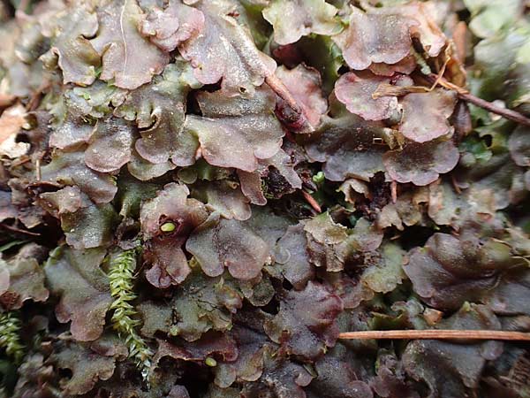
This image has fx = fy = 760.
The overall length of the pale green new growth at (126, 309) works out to 0.017 m.
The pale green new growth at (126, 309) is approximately 0.003 m in width.
